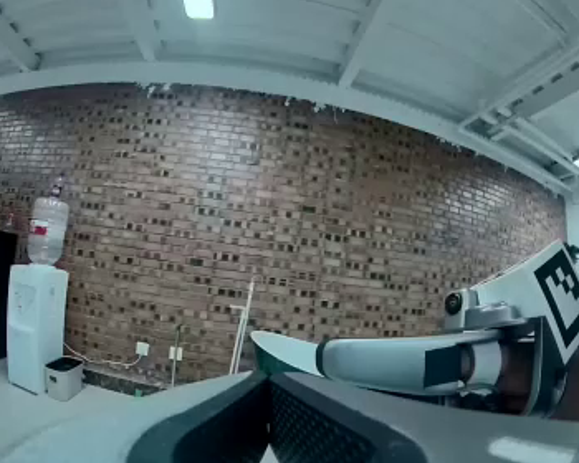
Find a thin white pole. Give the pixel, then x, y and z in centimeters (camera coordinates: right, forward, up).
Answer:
[242,326], at (-29.1, 148.4, -59.9)

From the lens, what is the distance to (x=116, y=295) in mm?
1466

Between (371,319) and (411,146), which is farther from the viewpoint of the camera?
(411,146)

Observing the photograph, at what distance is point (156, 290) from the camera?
1.523m

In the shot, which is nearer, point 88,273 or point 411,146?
point 88,273

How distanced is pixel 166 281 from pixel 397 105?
2.384m

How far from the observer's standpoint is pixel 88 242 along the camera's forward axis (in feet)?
4.851

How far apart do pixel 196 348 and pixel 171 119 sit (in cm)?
168.9

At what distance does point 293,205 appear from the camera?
1767mm

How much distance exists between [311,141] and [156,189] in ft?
3.913

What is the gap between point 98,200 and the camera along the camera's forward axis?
60.35 inches

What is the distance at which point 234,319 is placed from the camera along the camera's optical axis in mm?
1584

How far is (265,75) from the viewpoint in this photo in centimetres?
189.8

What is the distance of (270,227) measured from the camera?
1.717 m

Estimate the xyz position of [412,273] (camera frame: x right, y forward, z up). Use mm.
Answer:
(960, 1852, -314)

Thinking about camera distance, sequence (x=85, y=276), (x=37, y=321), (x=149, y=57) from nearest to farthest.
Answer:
(x=37, y=321) → (x=85, y=276) → (x=149, y=57)

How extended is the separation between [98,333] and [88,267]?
1.605 feet

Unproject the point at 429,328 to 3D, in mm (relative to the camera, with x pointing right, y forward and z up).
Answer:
(1138, 1818, -754)
